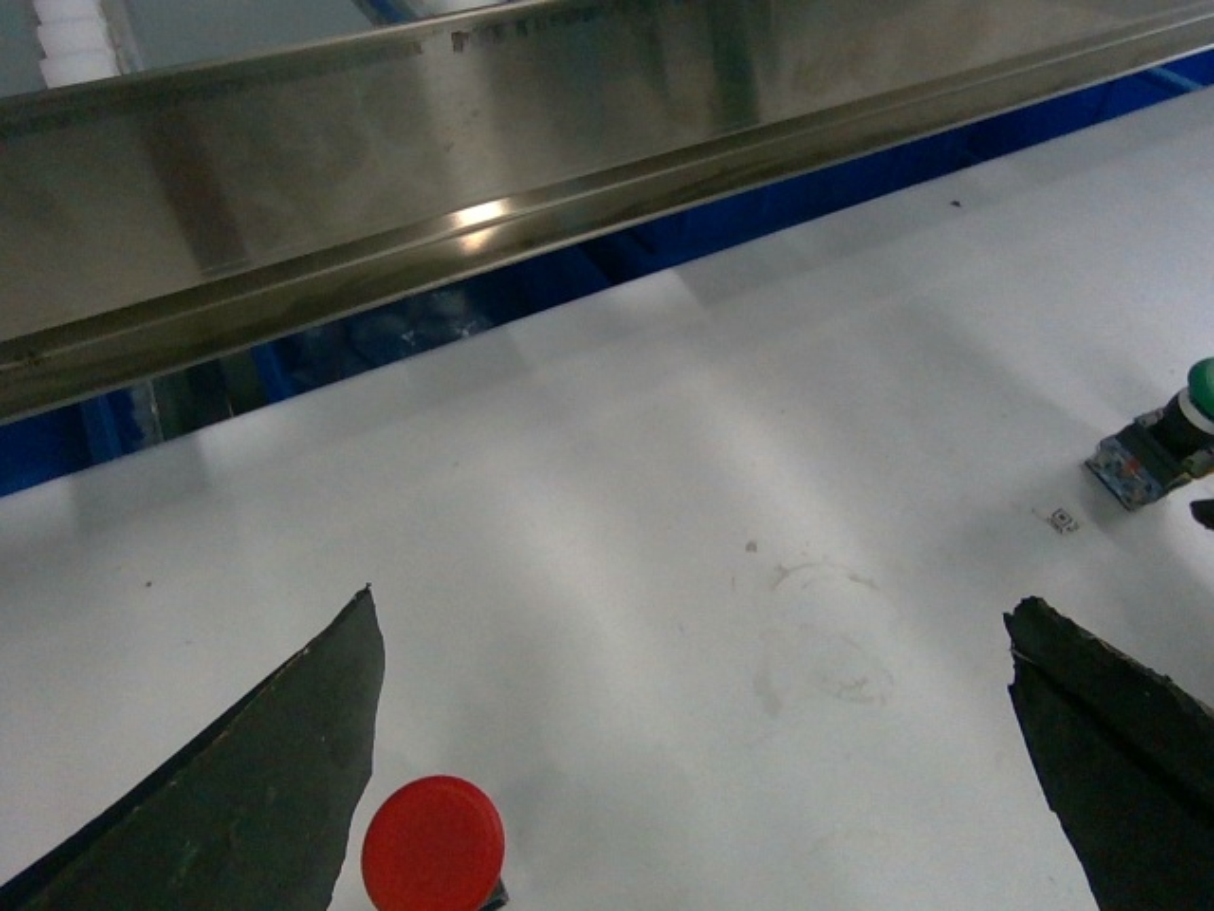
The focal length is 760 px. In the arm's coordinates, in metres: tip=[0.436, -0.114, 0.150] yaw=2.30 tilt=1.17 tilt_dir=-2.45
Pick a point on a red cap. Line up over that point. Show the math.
Red cap: at (437, 839)
Spot straight below the gripper: (620, 883)
Error right in the picture ≈ -0.053 m
Error up in the picture ≈ 0.001 m
Picture right, in the arm's axes = (cos(yaw), sin(yaw)) = (cos(2.30), sin(2.30)) = (-0.666, 0.746)
Picture up, in the arm's axes = (-sin(yaw), cos(yaw)) = (-0.746, -0.666)
Move = error right · picture right + error up · picture up = -0.053 · (-0.666, 0.746) + 0.001 · (-0.746, -0.666) = (0.035, -0.040) m
Goal = tip + move = (0.436, -0.114) + (0.035, -0.040) = (0.471, -0.154) m
Distance to move = √(0.035² + (-0.040)²) = 0.053 m
Lined up before the move (within 0.02 m)? 0.053 ≥ 0.02, so no
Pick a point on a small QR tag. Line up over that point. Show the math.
Small QR tag: at (1065, 522)
Spot straight below the gripper: (620, 883)
Error right in the picture ≈ 0.220 m
Error up in the picture ≈ 0.151 m
Picture right, in the arm's axes = (cos(yaw), sin(yaw)) = (cos(2.30), sin(2.30)) = (-0.666, 0.746)
Picture up, in the arm's axes = (-sin(yaw), cos(yaw)) = (-0.746, -0.666)
Move = error right · picture right + error up · picture up = 0.220 · (-0.666, 0.746) + 0.151 · (-0.746, -0.666) = (-0.259, 0.064) m
Goal = tip + move = (0.436, -0.114) + (-0.259, 0.064) = (0.177, -0.050) m
Distance to move = √((-0.259)² + 0.064²) = 0.267 m
Lined up before the move (within 0.02 m)? 0.267 ≥ 0.02, so no
